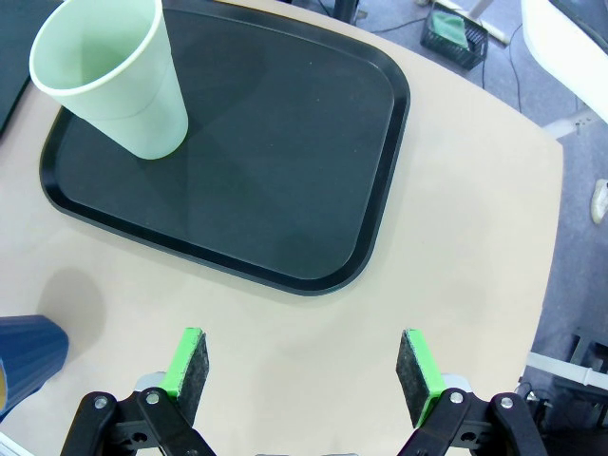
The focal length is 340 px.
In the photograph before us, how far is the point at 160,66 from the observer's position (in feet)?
0.58

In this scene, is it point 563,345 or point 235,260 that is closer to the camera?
point 235,260

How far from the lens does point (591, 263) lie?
1.39 meters

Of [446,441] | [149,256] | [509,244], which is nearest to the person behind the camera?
[446,441]

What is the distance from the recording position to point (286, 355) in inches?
11.93

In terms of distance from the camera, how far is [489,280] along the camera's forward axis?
33.8 centimetres

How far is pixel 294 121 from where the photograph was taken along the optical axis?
318 mm

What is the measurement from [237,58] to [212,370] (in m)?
0.31

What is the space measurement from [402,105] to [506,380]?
33.7cm

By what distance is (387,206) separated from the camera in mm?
327

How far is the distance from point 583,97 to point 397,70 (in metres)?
0.39

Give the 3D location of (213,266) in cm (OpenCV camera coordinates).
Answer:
(-7.8, 2.6, 28.6)

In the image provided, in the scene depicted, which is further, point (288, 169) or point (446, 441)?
point (288, 169)

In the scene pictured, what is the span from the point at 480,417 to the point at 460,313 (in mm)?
275

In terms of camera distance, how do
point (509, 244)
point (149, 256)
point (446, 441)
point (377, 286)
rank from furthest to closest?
point (509, 244) → point (377, 286) → point (149, 256) → point (446, 441)

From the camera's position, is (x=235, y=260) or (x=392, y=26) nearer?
(x=235, y=260)

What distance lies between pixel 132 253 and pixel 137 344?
0.09 meters

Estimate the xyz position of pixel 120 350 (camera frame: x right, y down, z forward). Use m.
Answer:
(-0.176, 0.109, 0.282)

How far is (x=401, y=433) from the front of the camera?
1.021 ft

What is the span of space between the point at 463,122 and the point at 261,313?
301 millimetres

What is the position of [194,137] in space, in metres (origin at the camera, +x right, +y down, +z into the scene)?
(-0.105, -0.094, 0.305)

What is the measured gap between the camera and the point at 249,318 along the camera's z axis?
0.989 ft

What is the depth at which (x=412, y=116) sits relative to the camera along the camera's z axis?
1.114 feet
